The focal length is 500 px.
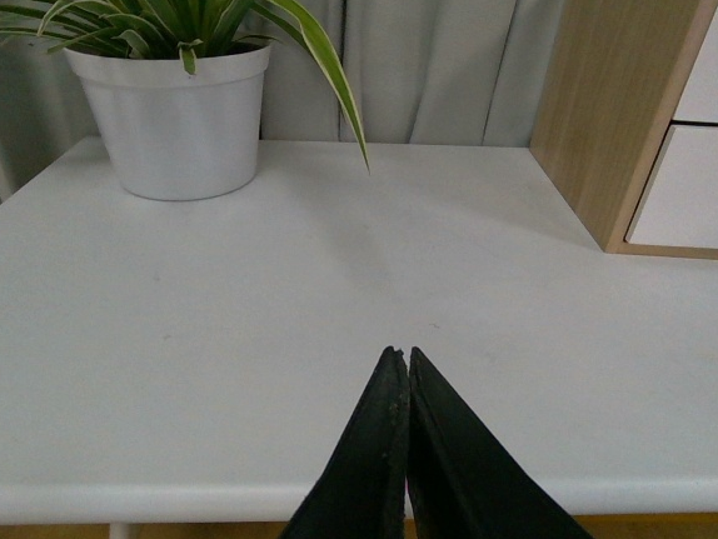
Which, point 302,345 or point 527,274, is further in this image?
point 527,274

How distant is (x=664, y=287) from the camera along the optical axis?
15.67 inches

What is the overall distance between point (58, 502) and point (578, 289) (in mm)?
363

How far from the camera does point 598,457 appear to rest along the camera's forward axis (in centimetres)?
26.1

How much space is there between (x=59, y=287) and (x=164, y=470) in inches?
7.65

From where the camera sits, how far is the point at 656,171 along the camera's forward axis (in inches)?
15.33

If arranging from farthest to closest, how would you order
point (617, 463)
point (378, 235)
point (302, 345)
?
point (378, 235) > point (302, 345) > point (617, 463)

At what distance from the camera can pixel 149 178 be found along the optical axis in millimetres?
462

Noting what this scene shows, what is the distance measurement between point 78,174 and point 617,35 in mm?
540

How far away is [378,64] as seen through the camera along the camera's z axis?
583 millimetres

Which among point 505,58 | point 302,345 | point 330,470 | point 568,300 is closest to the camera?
point 330,470

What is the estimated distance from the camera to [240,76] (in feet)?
1.407

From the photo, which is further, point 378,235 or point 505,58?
point 505,58

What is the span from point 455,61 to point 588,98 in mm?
162

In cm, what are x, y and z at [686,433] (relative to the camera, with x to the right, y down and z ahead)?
(18.2, 9.1, 27.9)

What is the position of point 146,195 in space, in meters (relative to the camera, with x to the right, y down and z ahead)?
(-0.205, -0.071, 0.478)

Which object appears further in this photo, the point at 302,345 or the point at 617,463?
the point at 302,345

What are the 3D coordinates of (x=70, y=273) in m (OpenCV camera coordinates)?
(-0.221, 0.003, 0.376)

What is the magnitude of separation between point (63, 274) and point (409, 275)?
267 mm

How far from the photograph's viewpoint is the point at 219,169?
47.5cm

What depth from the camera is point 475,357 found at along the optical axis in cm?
32.2

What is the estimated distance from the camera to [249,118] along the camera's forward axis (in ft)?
1.559

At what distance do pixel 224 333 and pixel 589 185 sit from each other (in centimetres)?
36.3
